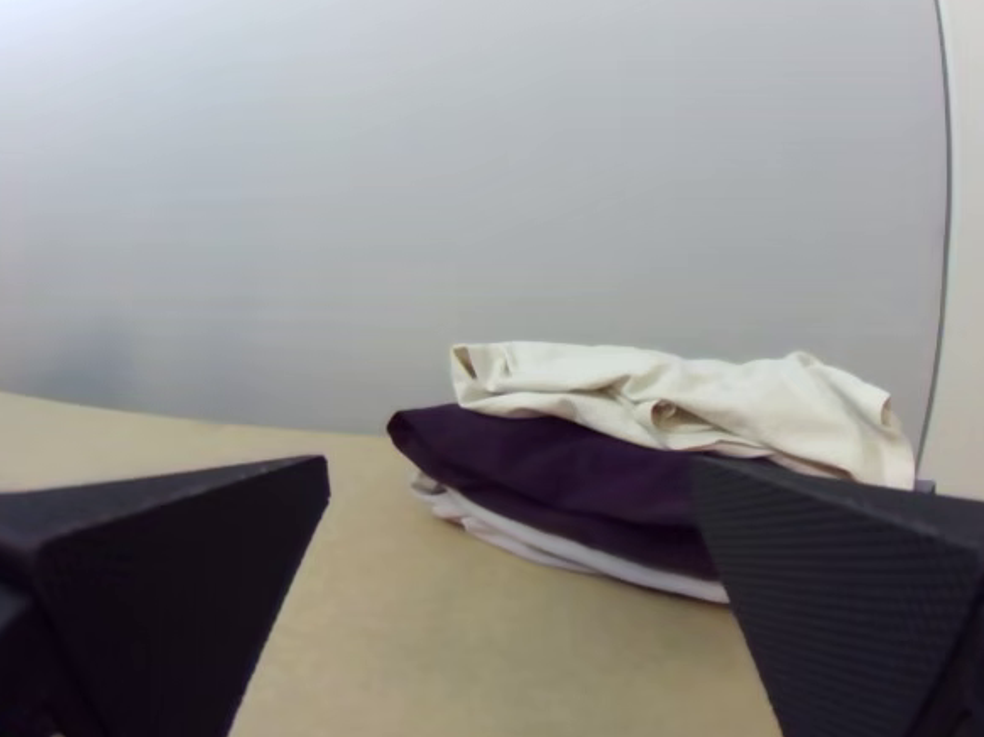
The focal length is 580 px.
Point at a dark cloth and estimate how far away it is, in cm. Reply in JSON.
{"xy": [599, 491], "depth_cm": 32.6}
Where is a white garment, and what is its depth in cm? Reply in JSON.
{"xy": [792, 411], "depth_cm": 30.0}
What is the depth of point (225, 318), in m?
0.689
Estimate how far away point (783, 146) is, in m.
0.632
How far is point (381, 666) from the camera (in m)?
0.253
